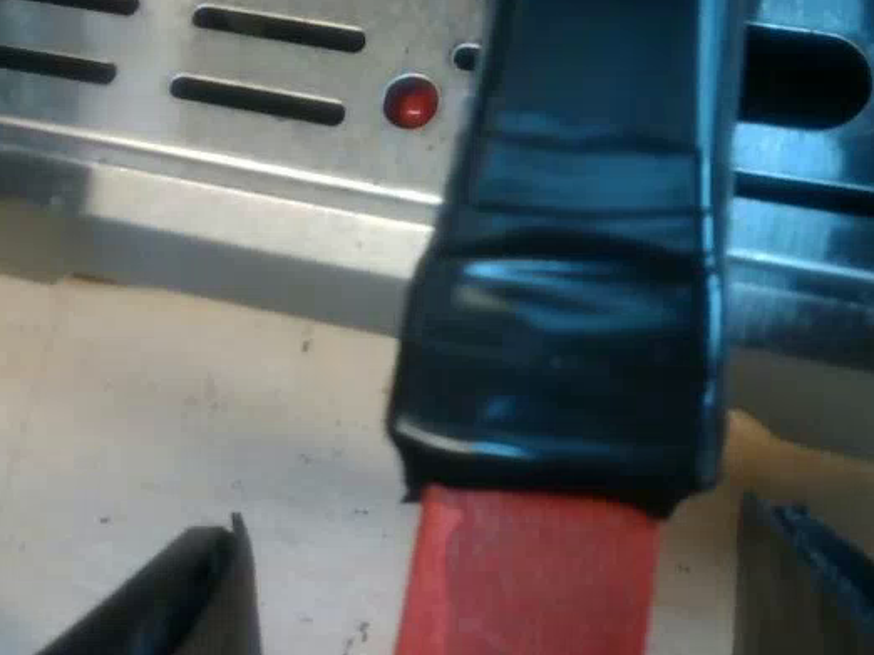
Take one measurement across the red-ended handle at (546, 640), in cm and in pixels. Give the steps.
True size ≈ 2.0 cm
Edges: (401, 623), (643, 652)
Apparent size = √((643 − 401)² + (652 − 623)²) = 244 px
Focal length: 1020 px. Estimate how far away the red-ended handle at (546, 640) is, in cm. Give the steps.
Depth = focal length × true size ÷ apparent size = 1020 × 2.0 ÷ 244 = 8.4 cm
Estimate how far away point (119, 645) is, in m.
0.093
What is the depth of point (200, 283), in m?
0.224
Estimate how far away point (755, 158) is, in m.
0.188
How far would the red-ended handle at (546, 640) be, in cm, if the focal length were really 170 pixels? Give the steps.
Depth = focal length × true size ÷ apparent size = 170 × 2.0 ÷ 244 = 1.4 cm
